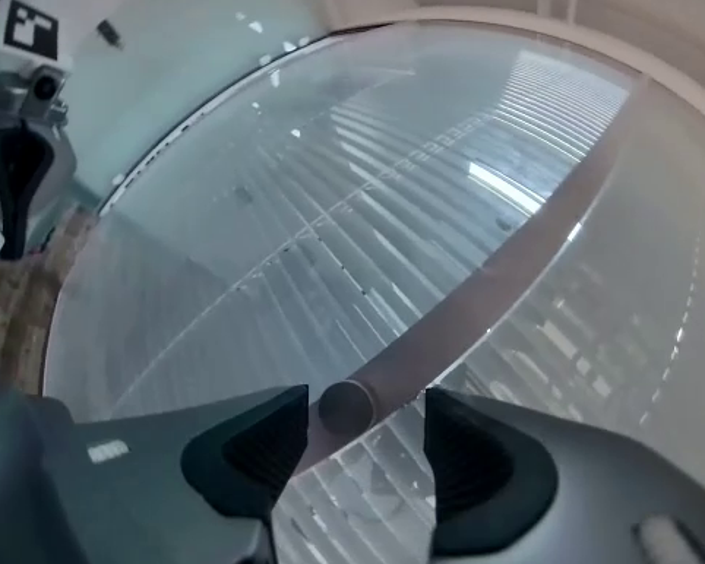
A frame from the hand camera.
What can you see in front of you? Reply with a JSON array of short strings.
["two black gripper fingertips", "clear ribbed panel", "brownish-grey strip", "dark round knob-like piece", "black-and-white square marker", "part of another robot gripper", "wood-look surface"]
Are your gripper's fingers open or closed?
Open
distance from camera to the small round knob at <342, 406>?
It's about 108 mm away.
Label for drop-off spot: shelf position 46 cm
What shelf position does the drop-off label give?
46 cm
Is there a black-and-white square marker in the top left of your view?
Yes, there is a black-and-white square marker at the top left.
